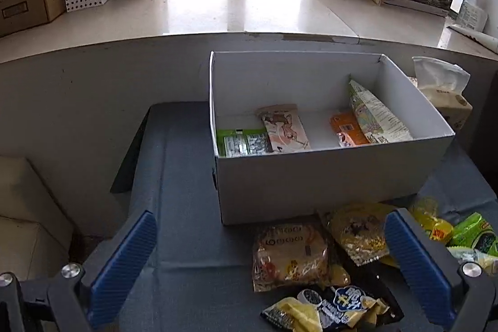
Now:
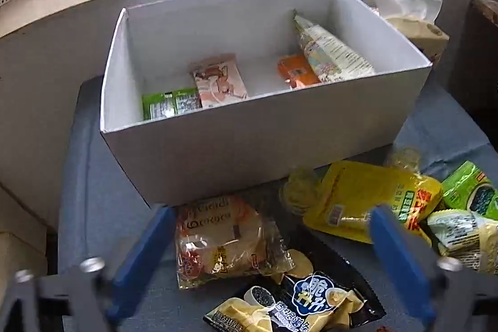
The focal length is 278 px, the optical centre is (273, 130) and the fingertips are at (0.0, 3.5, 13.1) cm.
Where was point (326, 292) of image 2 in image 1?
[360, 298]
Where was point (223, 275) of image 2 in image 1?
[292, 282]
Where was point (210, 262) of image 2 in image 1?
[284, 272]
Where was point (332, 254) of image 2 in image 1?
[366, 270]
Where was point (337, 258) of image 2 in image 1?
[370, 273]
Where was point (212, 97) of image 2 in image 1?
[279, 140]
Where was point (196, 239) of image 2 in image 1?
[273, 253]
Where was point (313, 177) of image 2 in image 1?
[353, 213]
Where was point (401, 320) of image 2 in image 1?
[414, 326]
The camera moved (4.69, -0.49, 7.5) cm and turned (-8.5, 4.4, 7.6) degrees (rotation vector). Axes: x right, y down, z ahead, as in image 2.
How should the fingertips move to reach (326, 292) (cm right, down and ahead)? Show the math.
Match in image 1: (360, 298)
Lens distortion: too large to triangulate
Depth by eye: about 18.3 cm
Right of the camera: about 4.1 cm
Down from the camera: about 12.4 cm
From the fingertips = (right, down, depth) - fingertips = (4.1, 12.4, 18.3) - (0.0, 3.5, 13.1) = (4.1, 8.9, 5.2) cm
Between the fingers? no
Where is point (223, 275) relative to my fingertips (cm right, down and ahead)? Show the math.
Match in image 1: (292, 282)
Lens distortion: too large to triangulate
Depth by eye: about 20.0 cm
Right of the camera: about -4.0 cm
Down from the camera: about 11.7 cm
From the fingertips = (right, down, depth) - fingertips = (-4.0, 11.7, 20.0) - (0.0, 3.5, 13.1) = (-4.0, 8.2, 6.9) cm
Between the fingers? no
